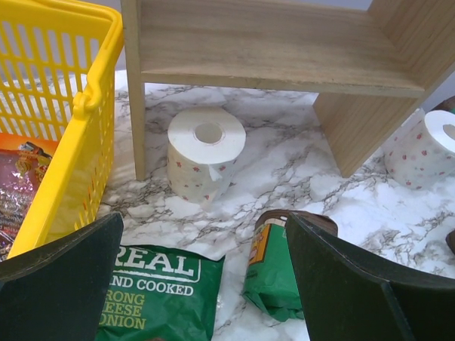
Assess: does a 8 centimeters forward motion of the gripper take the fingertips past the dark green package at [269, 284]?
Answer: yes
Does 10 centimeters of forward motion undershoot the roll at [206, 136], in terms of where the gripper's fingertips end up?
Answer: yes
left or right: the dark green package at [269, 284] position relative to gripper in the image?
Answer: right
